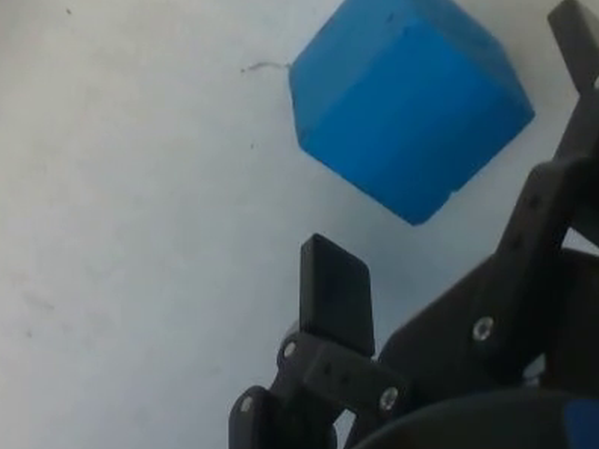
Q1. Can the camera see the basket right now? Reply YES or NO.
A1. NO

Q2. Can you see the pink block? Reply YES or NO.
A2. NO

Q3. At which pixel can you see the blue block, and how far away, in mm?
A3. (412,103), 255mm

